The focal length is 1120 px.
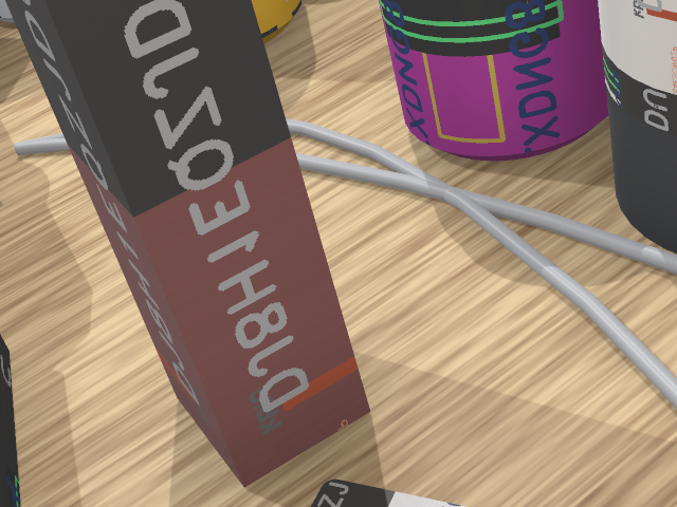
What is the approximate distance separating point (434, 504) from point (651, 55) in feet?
0.405

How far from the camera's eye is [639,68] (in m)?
0.289

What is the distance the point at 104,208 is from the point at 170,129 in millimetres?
43

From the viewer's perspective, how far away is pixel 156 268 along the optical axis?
0.782ft

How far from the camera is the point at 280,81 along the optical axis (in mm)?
449

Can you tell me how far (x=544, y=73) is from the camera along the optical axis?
1.130ft

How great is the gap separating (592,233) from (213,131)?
0.136 metres

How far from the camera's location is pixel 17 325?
35.8 cm

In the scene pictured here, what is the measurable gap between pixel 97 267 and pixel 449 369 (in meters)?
0.135

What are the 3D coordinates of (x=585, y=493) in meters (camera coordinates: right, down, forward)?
(0.056, 0.055, 0.257)

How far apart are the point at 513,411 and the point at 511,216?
0.257 feet

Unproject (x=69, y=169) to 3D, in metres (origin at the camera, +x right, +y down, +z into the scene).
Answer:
(-0.104, -0.032, 0.431)

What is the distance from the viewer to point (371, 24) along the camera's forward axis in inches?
18.56

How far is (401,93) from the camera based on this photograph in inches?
14.91

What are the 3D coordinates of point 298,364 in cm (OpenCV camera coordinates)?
(-1.0, 2.7, 27.2)

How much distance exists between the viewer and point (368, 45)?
457 mm

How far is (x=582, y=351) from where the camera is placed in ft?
0.963

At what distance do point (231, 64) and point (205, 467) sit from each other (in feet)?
0.374
